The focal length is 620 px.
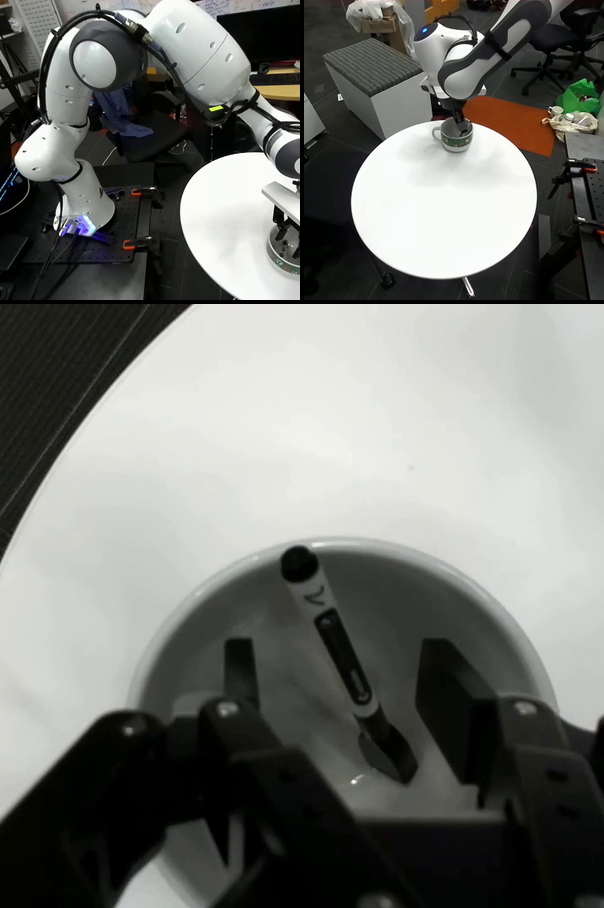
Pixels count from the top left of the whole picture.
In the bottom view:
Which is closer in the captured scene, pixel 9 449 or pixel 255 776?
pixel 255 776

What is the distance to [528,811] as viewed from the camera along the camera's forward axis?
0.092 m

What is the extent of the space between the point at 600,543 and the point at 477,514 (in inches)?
1.93

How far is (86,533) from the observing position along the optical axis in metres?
0.247

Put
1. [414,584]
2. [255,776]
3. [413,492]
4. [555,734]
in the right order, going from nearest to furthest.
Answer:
[255,776]
[555,734]
[414,584]
[413,492]

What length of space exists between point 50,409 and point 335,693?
86.5 cm

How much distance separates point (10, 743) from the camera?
250 mm

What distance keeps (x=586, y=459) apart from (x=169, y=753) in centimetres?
21.5

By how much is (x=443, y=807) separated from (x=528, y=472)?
0.440 ft

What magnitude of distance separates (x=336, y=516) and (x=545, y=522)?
0.270 feet

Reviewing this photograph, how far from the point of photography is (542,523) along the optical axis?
25.9cm

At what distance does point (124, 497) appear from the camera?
24.7 centimetres

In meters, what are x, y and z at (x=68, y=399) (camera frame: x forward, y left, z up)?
(0.925, 0.363, 0.324)

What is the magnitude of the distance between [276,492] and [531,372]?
0.109 metres

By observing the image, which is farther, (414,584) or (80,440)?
(80,440)

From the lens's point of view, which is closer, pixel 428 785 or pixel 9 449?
pixel 428 785

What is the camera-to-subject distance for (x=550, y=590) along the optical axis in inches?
10.26

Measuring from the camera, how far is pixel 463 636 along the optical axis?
188 mm

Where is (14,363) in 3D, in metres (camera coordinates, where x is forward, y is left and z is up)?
(0.917, 0.449, 0.381)

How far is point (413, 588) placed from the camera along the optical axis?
0.601 ft

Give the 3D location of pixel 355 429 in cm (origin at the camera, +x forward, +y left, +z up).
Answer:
(25.3, -2.1, 7.1)

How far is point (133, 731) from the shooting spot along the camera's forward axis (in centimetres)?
11.1

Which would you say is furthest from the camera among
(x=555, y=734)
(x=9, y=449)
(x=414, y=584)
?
(x=9, y=449)
